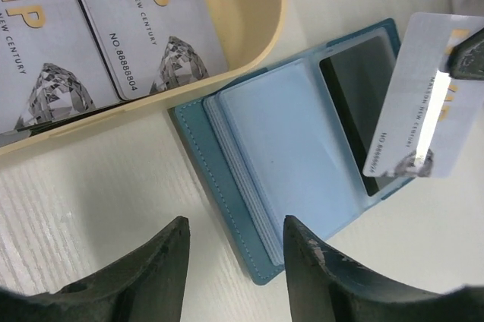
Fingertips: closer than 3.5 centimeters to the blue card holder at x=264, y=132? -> no
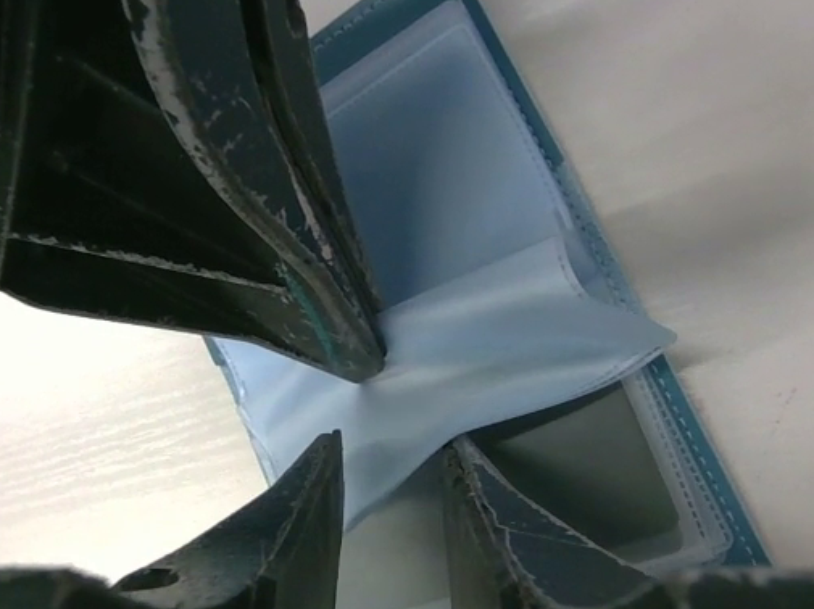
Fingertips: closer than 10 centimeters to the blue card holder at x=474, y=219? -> yes
